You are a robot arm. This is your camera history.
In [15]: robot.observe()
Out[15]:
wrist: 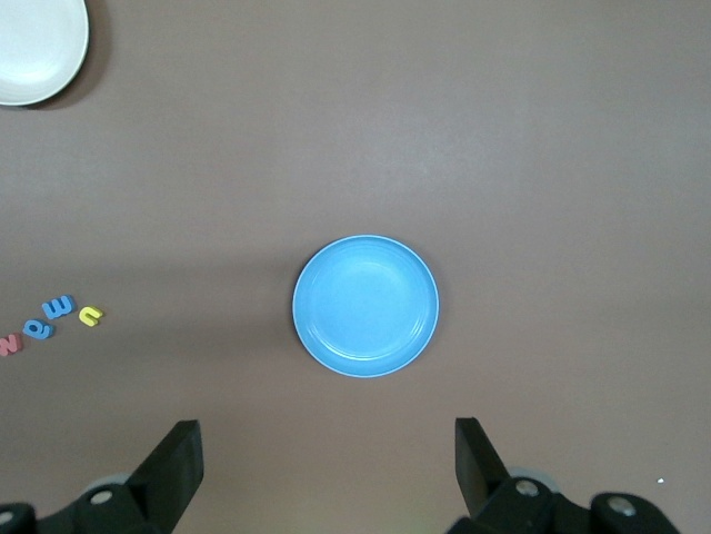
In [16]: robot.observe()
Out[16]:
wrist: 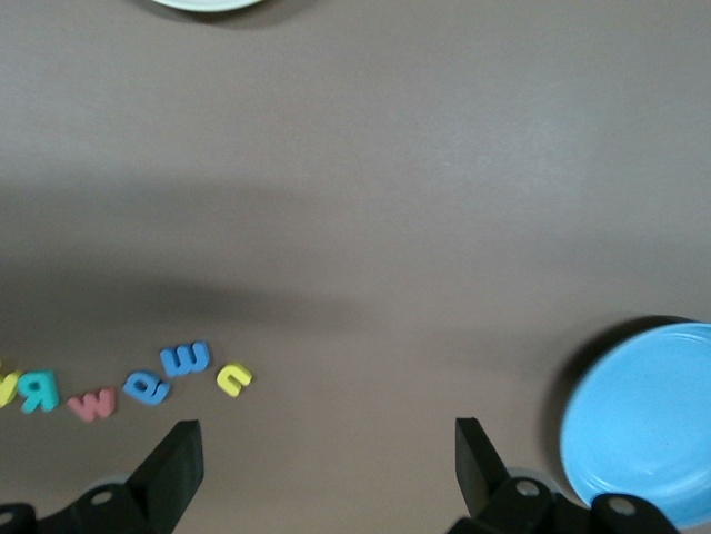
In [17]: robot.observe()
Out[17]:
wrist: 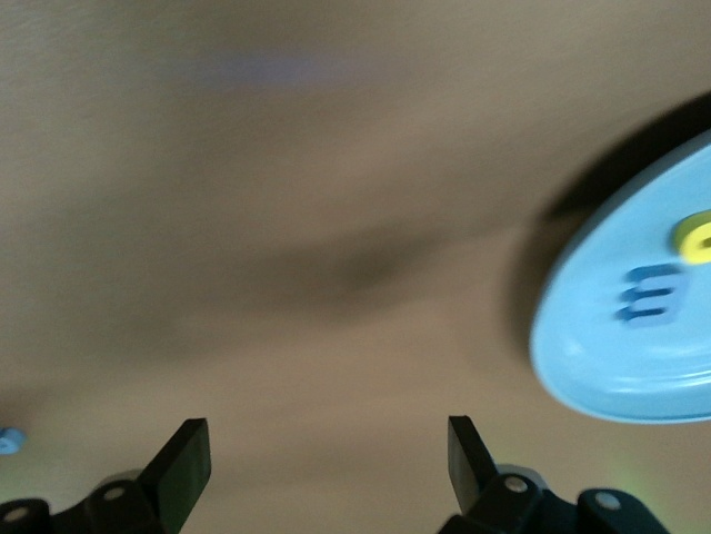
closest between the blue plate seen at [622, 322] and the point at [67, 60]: point at [67, 60]
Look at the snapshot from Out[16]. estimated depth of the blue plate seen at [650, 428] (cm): 38.3
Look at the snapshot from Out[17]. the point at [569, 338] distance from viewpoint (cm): 21.8
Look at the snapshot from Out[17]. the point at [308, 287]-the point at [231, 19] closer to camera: point at [231, 19]
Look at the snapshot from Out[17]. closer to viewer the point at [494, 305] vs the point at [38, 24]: point at [38, 24]
